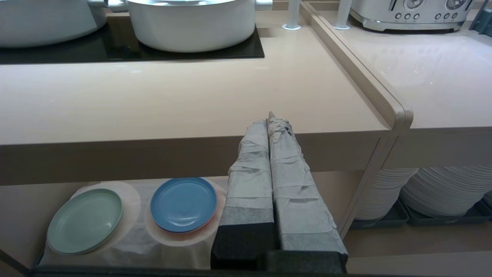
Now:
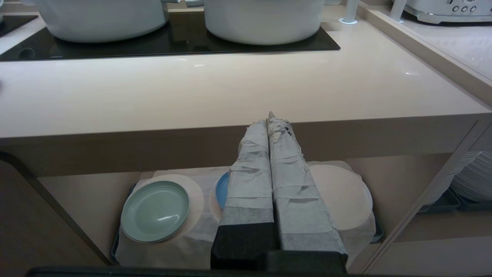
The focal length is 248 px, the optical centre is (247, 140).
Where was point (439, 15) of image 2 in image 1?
[384, 22]
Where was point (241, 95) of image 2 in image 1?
[130, 107]
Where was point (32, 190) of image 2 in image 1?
out of view
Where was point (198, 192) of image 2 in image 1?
[136, 201]
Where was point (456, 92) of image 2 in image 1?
[362, 107]
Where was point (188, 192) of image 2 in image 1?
[124, 201]
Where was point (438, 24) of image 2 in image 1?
[383, 31]
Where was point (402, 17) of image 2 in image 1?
[349, 23]
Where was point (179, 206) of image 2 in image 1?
[111, 216]
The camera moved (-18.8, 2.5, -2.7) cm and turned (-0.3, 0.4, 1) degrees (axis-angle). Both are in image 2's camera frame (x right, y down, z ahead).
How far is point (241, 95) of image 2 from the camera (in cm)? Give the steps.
Match in image 1: (130, 107)
Lens distortion: small
Without the rotation = (130, 107) rotated by (0.3, -0.4, -1) degrees = (127, 108)
Parallax in x = 127 − 241 = -114 px
Pixels from centre = 127 − 247 = -120 px
Depth = (focal length × move right − pixels from centre × move ahead) ÷ parallax = (248 × (-18.8) − (-120) × (-2.7)) ÷ (-114) = (-4662.4 − 324) ÷ (-114) = -4986.4 ÷ (-114) = 43.7 cm
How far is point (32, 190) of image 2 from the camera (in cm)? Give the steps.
Match in image 1: out of view, so can't triangulate
Estimated depth ≈ 43.1 cm
